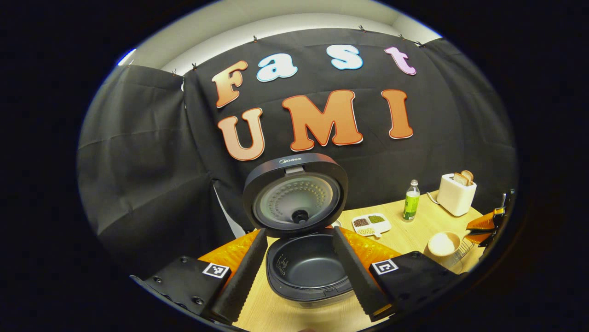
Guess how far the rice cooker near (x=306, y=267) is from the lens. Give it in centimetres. 33.4 cm
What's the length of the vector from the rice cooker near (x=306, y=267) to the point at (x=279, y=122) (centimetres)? 71.1 cm
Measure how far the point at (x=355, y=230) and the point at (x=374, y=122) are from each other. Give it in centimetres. 55.8 cm
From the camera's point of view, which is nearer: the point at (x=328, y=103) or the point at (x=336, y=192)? the point at (x=336, y=192)
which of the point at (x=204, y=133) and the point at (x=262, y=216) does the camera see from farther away the point at (x=204, y=133)
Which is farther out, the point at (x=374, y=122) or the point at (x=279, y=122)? the point at (x=279, y=122)
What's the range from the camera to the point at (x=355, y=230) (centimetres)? 52.0 cm
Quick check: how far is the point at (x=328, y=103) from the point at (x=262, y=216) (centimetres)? 61.1 cm
